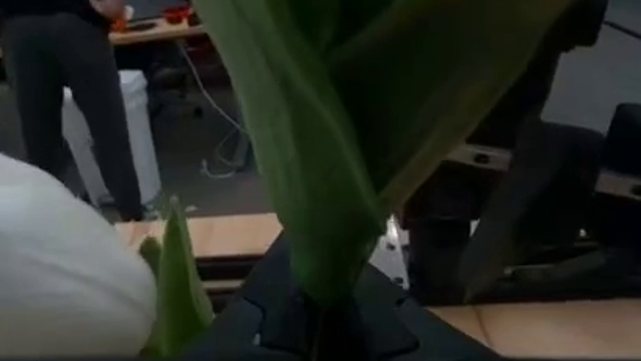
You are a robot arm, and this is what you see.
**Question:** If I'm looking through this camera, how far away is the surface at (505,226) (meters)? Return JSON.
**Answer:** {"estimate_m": 0.189}

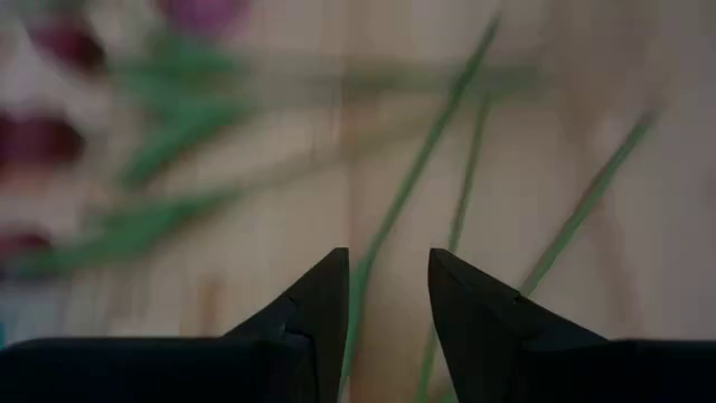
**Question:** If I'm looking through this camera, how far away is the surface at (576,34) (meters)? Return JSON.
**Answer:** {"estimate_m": 0.227}

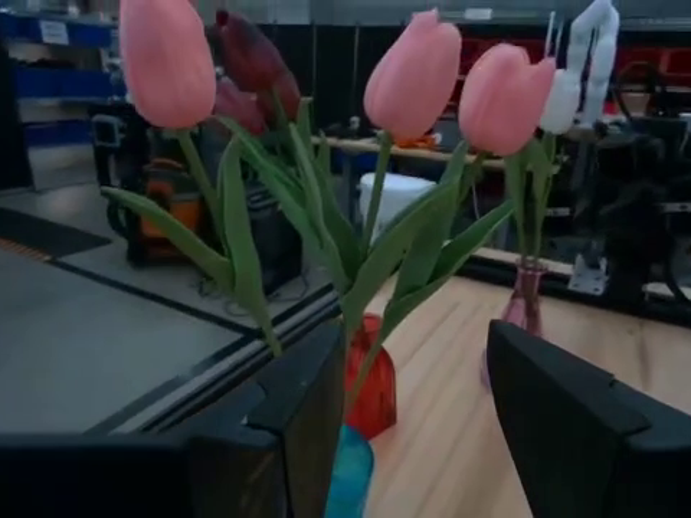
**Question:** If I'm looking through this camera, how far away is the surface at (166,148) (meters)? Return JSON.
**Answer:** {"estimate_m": 3.598}

